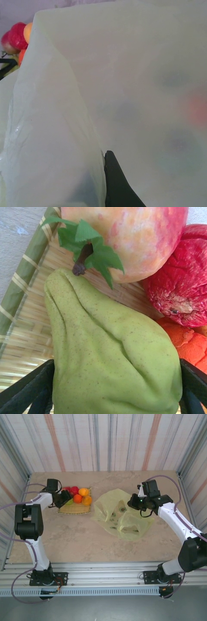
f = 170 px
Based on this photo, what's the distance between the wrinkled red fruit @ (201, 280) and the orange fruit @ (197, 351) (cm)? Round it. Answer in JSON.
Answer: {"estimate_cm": 5}
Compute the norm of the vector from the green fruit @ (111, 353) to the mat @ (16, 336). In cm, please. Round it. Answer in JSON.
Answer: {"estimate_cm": 6}
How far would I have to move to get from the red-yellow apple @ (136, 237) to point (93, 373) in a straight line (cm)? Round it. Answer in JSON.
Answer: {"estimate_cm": 6}
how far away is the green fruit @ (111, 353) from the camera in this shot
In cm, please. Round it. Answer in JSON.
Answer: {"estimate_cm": 7}
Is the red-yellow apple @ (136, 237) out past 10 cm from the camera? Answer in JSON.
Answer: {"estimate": false}
